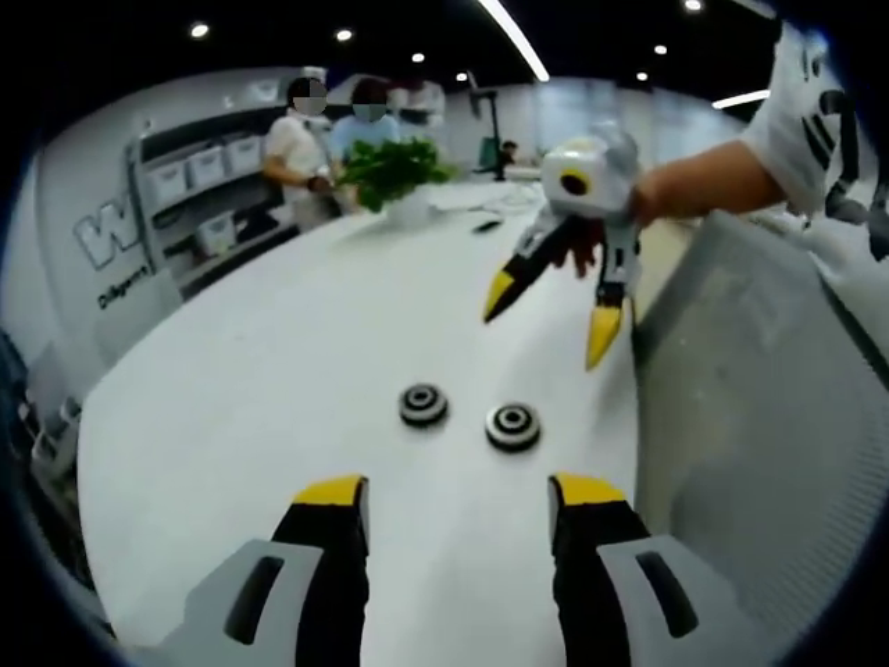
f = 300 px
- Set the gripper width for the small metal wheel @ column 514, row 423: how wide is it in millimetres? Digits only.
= 42
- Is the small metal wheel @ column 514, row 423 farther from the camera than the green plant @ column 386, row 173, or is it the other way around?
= green plant
